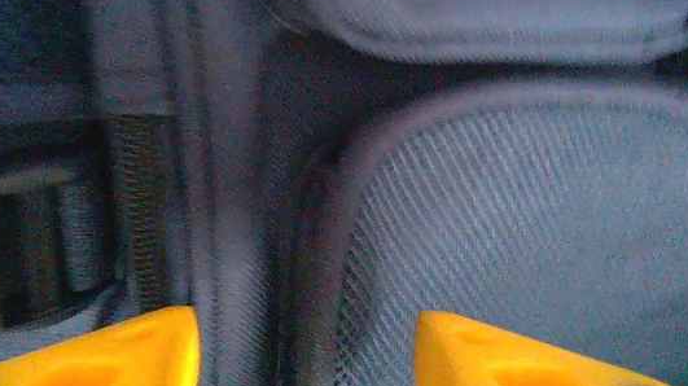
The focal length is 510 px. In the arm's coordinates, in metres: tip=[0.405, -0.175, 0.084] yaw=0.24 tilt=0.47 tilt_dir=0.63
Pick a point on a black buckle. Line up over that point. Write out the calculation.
Black buckle: at (13, 254)
Where the gripper would land: (303, 330)
Offset right in the picture ≈ -0.048 m
Offset up in the picture ≈ 0.015 m
Picture right, in the arm's axes = (cos(yaw), sin(yaw)) = (cos(0.24), sin(0.24)) = (0.971, 0.238)
Picture up, in the arm's axes = (-sin(yaw), cos(yaw)) = (-0.238, 0.971)
Move = offset right × picture right + offset up × picture up = -0.048 × (0.971, 0.238) + 0.015 × (-0.238, 0.971) = (-0.050, 0.003) m
Target = tip + move = (0.405, -0.175) + (-0.050, 0.003) = (0.355, -0.172) m
Distance to move = √((-0.050)² + 0.003²) = 0.050 m
Lined up before moving (within 0.02 m)? 0.050 ≥ 0.02, so no
